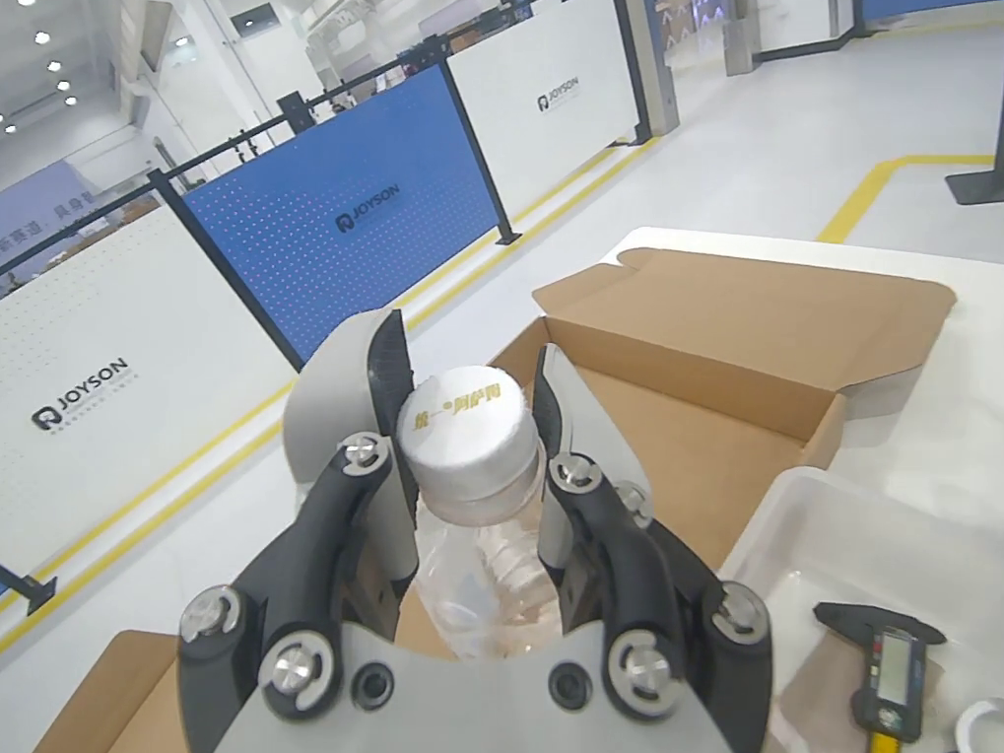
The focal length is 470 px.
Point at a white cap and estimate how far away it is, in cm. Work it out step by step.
Position in the image: (465, 428)
Endpoints: (443, 373), (500, 520)
Span in pixels = √((500 - 443)² + (520 - 373)²) = 158 px
Physical span ≈ 4.0 cm
Depth = focal length × physical span / span in pixels = 470 × 4.0 / 158 = 11.9 cm
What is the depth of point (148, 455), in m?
2.118
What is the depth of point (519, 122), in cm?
281.7
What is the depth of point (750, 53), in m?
3.630
